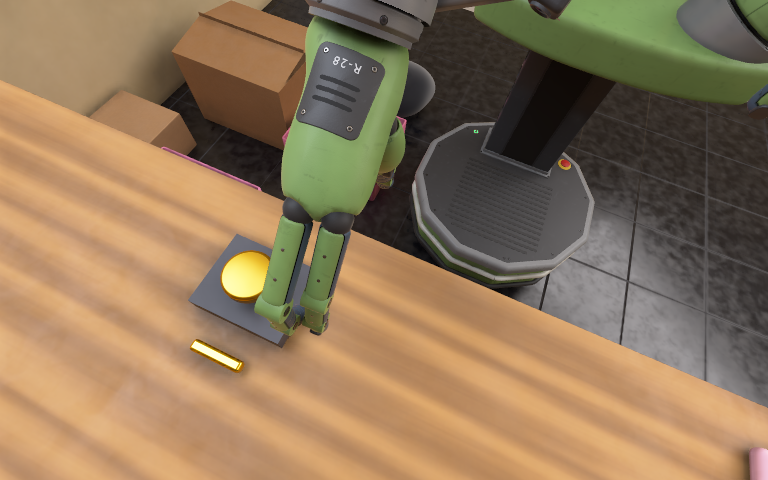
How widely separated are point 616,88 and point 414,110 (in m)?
1.195

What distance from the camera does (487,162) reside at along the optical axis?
1.298m

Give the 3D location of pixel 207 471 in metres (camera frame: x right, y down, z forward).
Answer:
(-0.166, 0.217, 0.337)

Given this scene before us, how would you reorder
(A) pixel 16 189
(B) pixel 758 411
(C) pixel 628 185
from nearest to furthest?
1. (B) pixel 758 411
2. (A) pixel 16 189
3. (C) pixel 628 185

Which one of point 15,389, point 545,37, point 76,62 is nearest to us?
point 15,389

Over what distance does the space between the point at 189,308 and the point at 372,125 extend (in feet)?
1.117

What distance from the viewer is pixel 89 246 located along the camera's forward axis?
16.88 inches

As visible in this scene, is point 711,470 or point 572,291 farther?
point 572,291

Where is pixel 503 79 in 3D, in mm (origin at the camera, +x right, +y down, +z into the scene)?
(635, -852, 1905)

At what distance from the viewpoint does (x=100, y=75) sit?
1.356m

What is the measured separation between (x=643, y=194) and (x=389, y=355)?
1719mm

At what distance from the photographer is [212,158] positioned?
1538mm

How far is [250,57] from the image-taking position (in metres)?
1.332

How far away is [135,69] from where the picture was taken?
4.839 feet

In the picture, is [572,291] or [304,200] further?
[572,291]

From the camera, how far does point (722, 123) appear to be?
1.871 metres

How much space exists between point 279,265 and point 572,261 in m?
1.485

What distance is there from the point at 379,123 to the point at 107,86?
1713mm

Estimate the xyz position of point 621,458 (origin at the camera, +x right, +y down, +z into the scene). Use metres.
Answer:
(0.243, 0.223, 0.366)

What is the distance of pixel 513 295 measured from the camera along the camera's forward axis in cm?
135.1

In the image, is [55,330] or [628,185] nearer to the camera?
[55,330]

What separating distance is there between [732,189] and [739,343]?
2.522 feet

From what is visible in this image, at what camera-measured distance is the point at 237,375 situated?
376 millimetres
